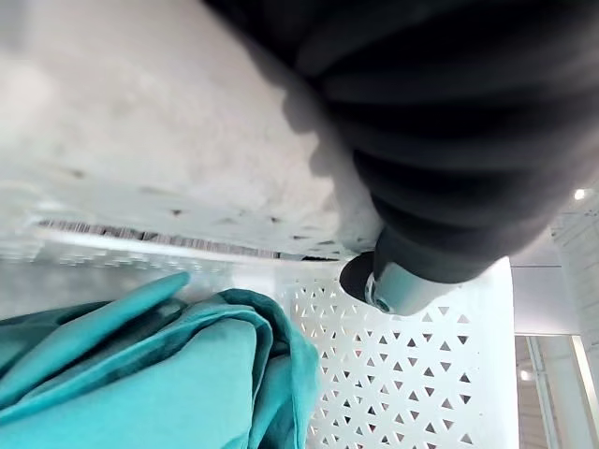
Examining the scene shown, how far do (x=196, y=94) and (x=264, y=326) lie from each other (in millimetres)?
118

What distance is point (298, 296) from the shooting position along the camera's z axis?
224 mm

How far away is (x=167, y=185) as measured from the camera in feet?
0.182

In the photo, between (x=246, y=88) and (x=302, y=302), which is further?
(x=302, y=302)

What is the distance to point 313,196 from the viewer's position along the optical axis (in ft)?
0.234

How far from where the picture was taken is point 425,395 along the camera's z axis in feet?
0.536

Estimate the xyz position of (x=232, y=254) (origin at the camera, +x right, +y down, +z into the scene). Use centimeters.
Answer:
(-3.9, 1.0, 14.5)

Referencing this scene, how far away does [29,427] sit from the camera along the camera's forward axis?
0.082 m

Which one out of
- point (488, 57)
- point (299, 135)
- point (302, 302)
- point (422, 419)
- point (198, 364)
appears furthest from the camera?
point (302, 302)

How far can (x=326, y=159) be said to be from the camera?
0.065m

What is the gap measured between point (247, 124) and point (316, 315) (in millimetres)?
186

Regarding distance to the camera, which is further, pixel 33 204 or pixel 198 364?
pixel 198 364

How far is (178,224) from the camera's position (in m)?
0.073

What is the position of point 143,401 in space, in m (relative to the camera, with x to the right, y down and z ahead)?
(-0.056, 0.056, 0.096)

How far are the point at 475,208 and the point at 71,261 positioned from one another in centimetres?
14.1

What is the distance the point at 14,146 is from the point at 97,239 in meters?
0.049

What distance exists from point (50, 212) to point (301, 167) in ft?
0.185

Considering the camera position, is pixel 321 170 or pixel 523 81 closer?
pixel 523 81

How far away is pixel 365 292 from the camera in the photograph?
4.34 inches

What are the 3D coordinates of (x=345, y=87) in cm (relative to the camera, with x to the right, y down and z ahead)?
(0.6, -2.5, 4.9)

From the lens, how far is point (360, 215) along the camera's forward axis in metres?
0.082

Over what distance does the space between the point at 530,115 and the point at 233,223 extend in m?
0.064

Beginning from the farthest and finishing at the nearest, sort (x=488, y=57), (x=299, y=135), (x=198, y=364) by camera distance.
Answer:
(x=198, y=364)
(x=299, y=135)
(x=488, y=57)
